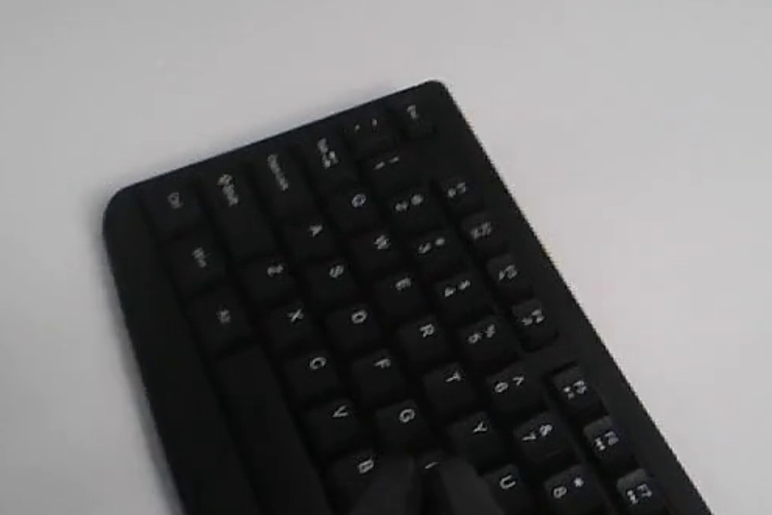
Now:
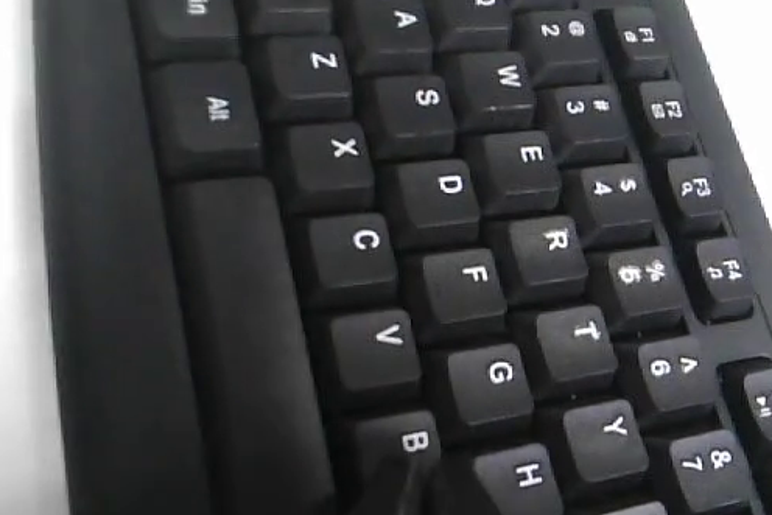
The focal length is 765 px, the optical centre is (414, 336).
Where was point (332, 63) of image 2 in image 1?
[279, 269]
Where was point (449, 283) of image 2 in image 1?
[368, 374]
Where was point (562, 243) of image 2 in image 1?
[430, 331]
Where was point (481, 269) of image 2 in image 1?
[385, 360]
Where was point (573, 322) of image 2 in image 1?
[445, 374]
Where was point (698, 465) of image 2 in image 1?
[532, 437]
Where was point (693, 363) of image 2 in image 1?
[521, 378]
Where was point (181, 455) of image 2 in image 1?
[247, 502]
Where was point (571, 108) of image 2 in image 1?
[423, 249]
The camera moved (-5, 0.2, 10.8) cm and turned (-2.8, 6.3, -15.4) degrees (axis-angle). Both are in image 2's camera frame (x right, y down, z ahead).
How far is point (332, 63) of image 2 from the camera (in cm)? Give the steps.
In image 1: (279, 269)
Lens distortion: small
With the camera's turn undone = (279, 269) rotated by (2.8, -6.3, 15.4) degrees = (219, 183)
Disparity in y = 183 - 63 = 120 px
Pixels from centre = 183 - 336 = -153 px
Depth = (focal length * move down - pixels from centre * move ahead) / disparity = (765 * 0.2 - (-153) * 10.8) / 120 = (153 - (-1652.4)) / 120 = 1805.4 / 120 = 15.0 cm
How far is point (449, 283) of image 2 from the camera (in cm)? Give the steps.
In image 1: (368, 374)
Lens distortion: small
With the camera's turn undone = (368, 374) rotated by (2.8, -6.3, 15.4) degrees = (280, 312)
Disparity in x = 280 - 449 = -169 px
Pixels from centre = 280 - 414 = -134 px
Depth = (focal length * move right - pixels from centre * move ahead) / disparity = (765 * (-5) - (-134) * 10.8) / (-169) = (-3825 - (-1447.2)) / (-169) = -2377.8 / (-169) = 14.1 cm
